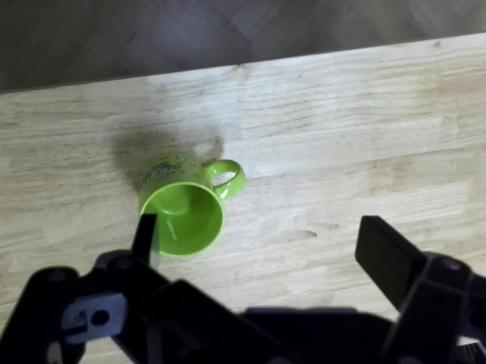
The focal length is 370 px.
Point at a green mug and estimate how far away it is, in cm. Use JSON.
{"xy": [180, 196], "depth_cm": 45.4}
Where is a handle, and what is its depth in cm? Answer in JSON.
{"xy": [223, 166], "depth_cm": 41.8}
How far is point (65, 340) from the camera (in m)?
0.10
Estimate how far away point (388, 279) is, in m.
0.14
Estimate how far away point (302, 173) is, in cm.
46.8
